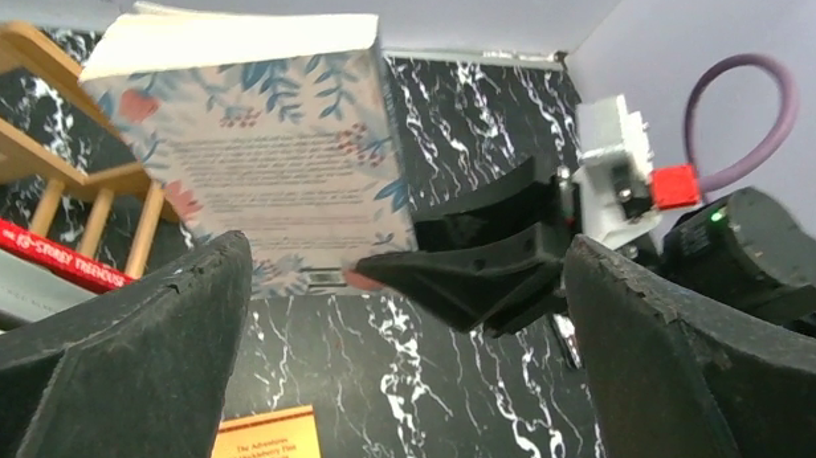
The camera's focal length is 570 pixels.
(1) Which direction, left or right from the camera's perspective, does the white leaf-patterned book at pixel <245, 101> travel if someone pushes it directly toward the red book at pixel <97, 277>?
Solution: left
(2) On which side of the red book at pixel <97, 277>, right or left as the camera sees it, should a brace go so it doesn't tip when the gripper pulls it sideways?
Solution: right
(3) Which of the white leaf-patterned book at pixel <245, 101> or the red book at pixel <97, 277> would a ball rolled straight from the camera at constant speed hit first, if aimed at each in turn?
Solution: the white leaf-patterned book
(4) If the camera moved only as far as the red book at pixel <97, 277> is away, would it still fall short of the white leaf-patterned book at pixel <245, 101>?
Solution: no
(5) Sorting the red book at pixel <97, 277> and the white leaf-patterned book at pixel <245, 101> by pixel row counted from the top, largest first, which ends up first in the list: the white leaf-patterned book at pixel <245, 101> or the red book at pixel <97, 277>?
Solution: the red book
